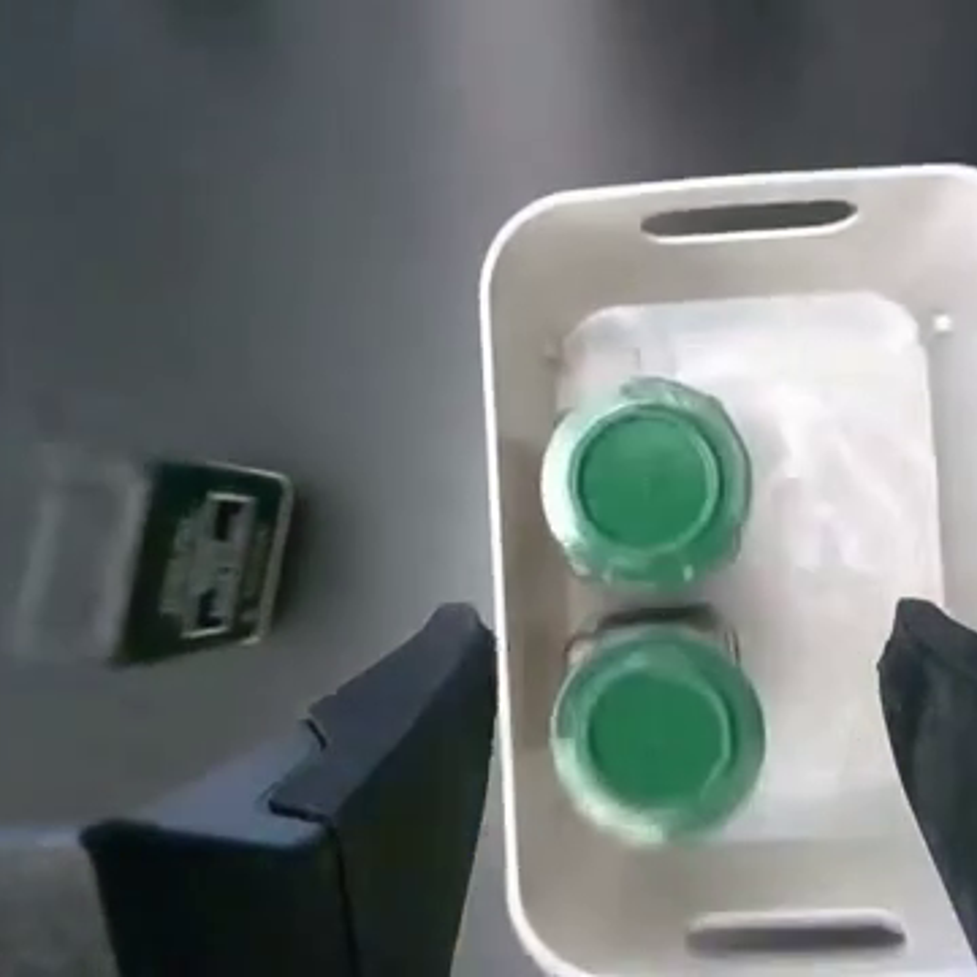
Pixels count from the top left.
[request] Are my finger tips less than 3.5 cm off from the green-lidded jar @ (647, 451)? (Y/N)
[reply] N
